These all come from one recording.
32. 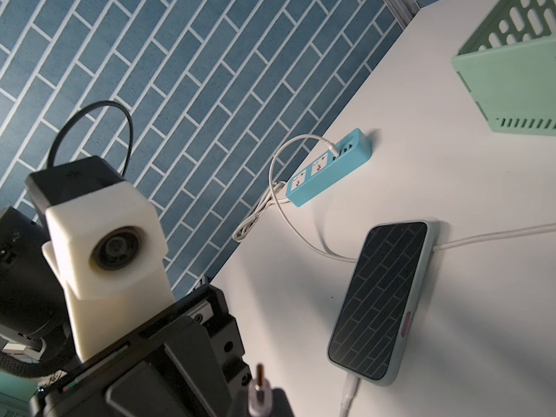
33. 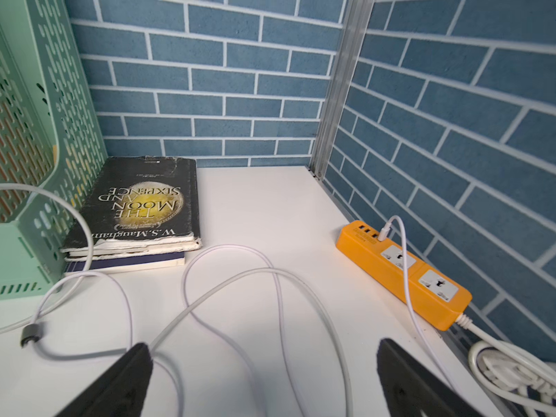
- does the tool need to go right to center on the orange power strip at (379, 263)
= yes
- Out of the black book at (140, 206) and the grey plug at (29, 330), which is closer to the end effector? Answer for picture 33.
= grey plug
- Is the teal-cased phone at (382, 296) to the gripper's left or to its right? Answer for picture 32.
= right
